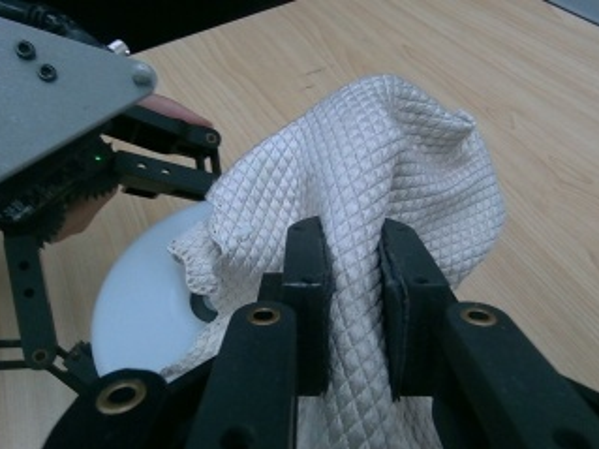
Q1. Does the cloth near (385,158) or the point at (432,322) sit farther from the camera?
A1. the cloth near (385,158)

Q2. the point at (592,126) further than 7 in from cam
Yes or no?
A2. yes

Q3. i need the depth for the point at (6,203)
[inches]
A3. 5.5 in

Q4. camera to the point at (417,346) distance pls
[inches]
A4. 2.9 in

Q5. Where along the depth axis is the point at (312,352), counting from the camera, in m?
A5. 0.076 m

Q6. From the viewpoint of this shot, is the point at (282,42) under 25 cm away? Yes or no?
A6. no

